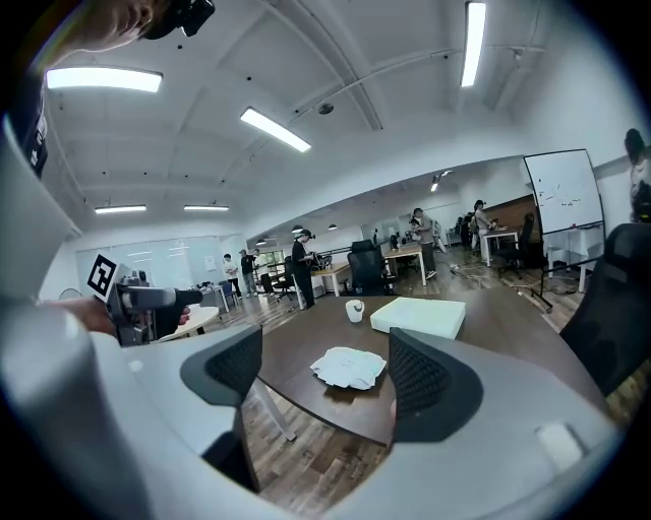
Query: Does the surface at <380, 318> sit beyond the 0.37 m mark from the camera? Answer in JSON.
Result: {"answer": true}
